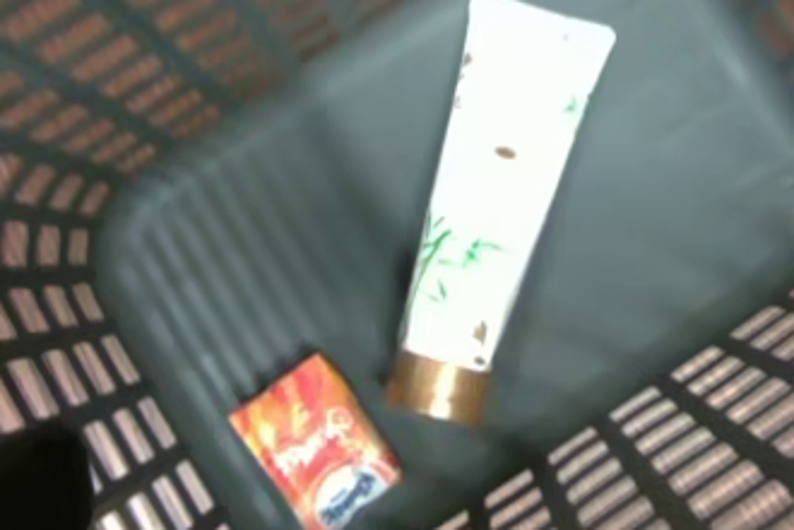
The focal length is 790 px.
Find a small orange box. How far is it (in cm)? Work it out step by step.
Location: (306, 432)
Opposite edges: (275, 384), (361, 506)
Apparent span = √((361 - 275)² + (506 - 384)²) = 149 px
Physical span ≈ 7.0 cm
Distance = focal length · physical span / apparent span = 790 · 7.0 / 149 = 37.1 cm
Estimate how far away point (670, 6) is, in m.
0.408
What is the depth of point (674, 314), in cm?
39.9
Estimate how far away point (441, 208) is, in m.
0.387
